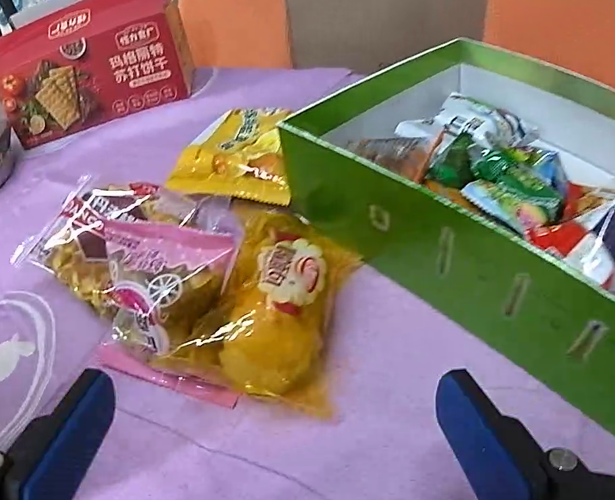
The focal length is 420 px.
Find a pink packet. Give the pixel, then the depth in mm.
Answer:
(156, 272), 169 mm

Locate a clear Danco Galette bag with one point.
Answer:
(75, 240)

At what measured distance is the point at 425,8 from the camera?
24.79 inches

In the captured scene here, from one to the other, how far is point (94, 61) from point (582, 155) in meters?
0.485

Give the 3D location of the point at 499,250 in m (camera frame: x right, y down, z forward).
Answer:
(0.074, 0.000, 0.147)

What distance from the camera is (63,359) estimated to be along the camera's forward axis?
20.2cm

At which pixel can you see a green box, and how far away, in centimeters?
[514,294], 15.2 centimeters

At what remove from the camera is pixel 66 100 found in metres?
0.399

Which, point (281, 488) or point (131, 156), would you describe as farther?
point (131, 156)

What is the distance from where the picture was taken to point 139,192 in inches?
9.46

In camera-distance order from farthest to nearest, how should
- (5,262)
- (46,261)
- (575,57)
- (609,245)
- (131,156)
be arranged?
(575,57)
(131,156)
(5,262)
(46,261)
(609,245)

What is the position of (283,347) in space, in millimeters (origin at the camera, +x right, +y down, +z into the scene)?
(-9, 38, 161)

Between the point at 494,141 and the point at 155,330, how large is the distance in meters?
0.237

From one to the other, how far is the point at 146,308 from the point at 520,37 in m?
0.616

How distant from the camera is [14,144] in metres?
0.444

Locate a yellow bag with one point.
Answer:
(278, 307)

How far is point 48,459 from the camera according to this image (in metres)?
0.064

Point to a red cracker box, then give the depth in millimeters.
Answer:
(90, 71), 386 millimeters

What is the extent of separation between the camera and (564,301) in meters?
0.132

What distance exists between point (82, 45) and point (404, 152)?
1.204 feet

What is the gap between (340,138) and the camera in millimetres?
258

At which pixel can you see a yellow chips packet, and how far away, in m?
[237,152], 0.270 m

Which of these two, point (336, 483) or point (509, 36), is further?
point (509, 36)
